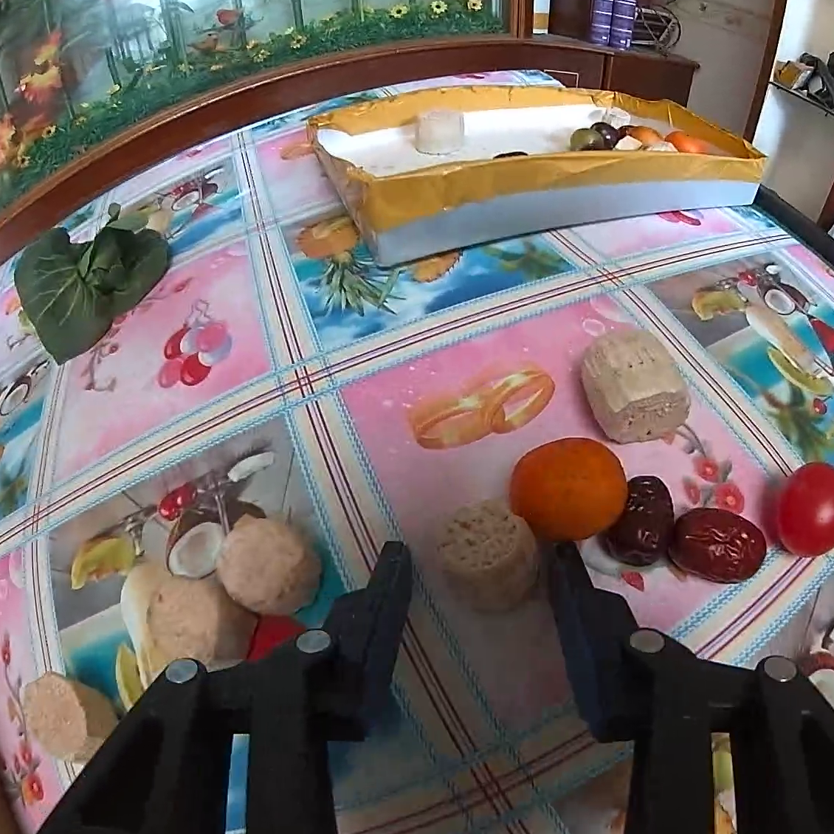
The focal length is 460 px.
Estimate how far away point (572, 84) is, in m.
1.001
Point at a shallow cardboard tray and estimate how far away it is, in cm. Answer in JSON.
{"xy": [410, 203], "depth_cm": 17.3}
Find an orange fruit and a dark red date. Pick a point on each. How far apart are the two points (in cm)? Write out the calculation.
Orange fruit: pixel (566, 490), depth ≈ 11.3 cm
Dark red date: pixel (714, 543), depth ≈ 11.4 cm
Gap across the image ≈ 4.8 cm
Depth gap = 11.4 - 11.3 = 0.1 cm
Straight-line distance = √(gap across the image² + depth gap²) = √(4.8² + 0.1²) = 4.8 cm
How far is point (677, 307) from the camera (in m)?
0.193
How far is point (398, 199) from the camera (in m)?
0.170
